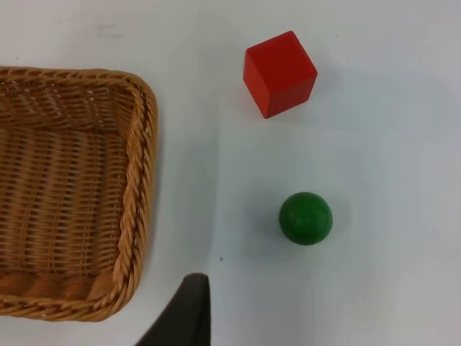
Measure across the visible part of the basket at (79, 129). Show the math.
True size ≈ 19.5 cm
Opposite edges: (78, 71), (78, 320)
Size in pixels = 320 − 71 = 249 px
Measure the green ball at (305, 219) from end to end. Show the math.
True size ≈ 4.3 cm
Opposite edges: (293, 194), (317, 242)
Size in pixels = √((317 − 293)² + (242 − 194)²) = 54 px
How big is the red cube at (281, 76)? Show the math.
True size ≈ 6.4 cm
Opposite edges: (265, 41), (294, 106)
Size in pixels = √((294 − 265)² + (106 − 41)²) = 71 px
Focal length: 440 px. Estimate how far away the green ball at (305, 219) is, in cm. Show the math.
Distance = focal length × true size ÷ size in pixels = 440 × 4.3 ÷ 54 = 35.0 cm
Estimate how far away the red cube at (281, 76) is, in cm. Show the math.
Distance = focal length × true size ÷ size in pixels = 440 × 6.4 ÷ 71 = 39.7 cm
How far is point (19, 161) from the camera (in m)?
0.39
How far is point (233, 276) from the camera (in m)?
0.37
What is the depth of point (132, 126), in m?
0.35
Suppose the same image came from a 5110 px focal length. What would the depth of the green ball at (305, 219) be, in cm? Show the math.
Distance = focal length × true size ÷ size in pixels = 5110 × 4.3 ÷ 54 = 406.9 cm
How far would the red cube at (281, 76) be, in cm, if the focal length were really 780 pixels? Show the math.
Distance = focal length × true size ÷ size in pixels = 780 × 6.4 ÷ 71 = 70.3 cm
